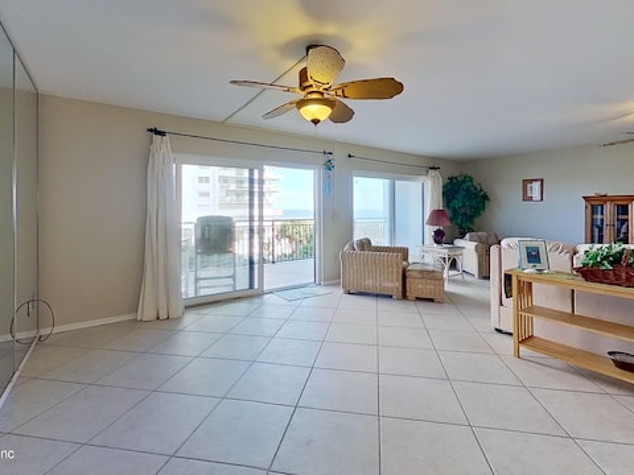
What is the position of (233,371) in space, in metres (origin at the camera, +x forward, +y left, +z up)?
(2.70, 0.66, -1.06)

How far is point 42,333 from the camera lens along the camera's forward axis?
3514 mm

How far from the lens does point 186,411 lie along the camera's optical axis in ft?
7.10

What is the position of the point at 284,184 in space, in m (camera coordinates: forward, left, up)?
(5.55, 0.53, 0.87)

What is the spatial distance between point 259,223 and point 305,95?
9.02ft

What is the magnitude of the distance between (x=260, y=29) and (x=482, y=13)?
1.41 metres

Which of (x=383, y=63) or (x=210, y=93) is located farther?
(x=210, y=93)

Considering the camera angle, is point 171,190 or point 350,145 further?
point 350,145

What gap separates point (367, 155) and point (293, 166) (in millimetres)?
1624

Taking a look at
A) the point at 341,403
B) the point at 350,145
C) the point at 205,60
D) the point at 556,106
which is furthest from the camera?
the point at 350,145

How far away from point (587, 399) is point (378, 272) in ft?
9.55

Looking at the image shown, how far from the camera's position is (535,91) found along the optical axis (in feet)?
11.4

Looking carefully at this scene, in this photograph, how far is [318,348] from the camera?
124 inches

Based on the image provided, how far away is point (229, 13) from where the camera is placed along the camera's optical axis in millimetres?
2119

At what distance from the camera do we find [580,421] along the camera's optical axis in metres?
2.04

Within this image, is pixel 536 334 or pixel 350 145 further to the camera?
pixel 350 145

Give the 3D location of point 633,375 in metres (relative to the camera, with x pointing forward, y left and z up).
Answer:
(2.33, -2.14, -0.93)

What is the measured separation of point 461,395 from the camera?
2330 mm

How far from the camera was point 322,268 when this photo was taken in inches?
230

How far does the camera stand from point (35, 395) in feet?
7.67

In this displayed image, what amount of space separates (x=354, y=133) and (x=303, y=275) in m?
2.49

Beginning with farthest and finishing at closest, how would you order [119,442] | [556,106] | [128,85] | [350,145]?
[350,145] → [556,106] → [128,85] → [119,442]

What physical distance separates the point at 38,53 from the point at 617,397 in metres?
4.87
